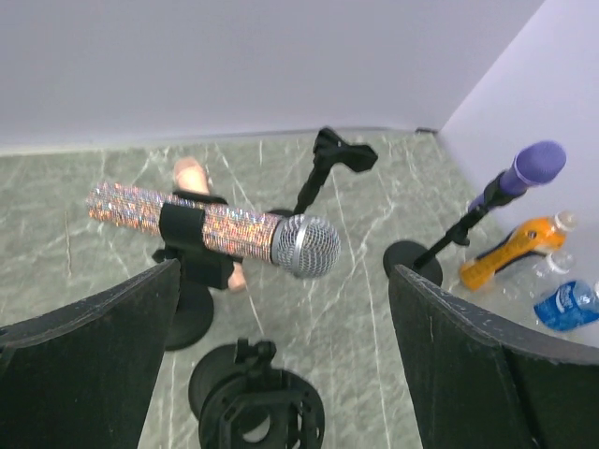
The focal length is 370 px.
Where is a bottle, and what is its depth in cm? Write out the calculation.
Pixel: (539, 236)
Edges: (460, 276), (575, 219)
Span in the image = sqrt((575 - 460)^2 + (276 - 219)^2) = 128 px
Real span ≈ 20.9 cm
Distance = focal length * real span / span in the image = 370 * 20.9 / 128 = 60.4 cm
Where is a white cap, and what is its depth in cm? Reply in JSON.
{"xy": [564, 220], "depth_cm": 53.7}
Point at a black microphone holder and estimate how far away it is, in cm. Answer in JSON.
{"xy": [331, 150], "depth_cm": 43.5}
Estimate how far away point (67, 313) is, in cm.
9.2
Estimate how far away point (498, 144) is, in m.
0.830
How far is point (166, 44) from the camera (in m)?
0.522
